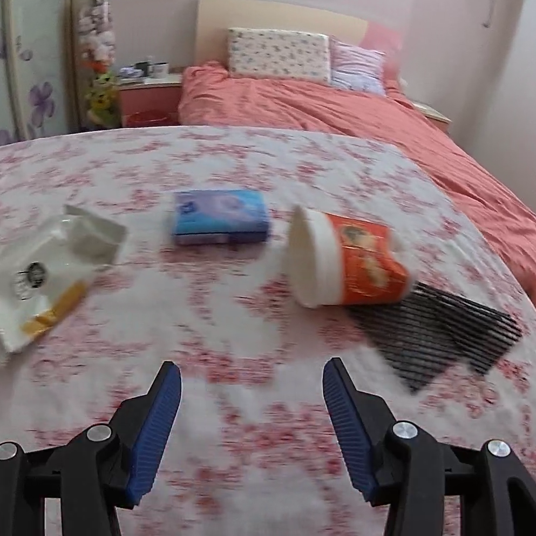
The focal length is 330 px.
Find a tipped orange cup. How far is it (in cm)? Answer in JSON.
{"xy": [347, 263], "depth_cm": 19.1}
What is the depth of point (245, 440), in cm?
15.0
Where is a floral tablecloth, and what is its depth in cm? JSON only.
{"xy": [233, 473], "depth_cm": 13.7}
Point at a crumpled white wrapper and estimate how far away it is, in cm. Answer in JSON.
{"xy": [34, 279], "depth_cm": 17.9}
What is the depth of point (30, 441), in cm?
12.8
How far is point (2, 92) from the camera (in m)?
1.024
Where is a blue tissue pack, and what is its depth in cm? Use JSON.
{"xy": [220, 217], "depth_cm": 23.9}
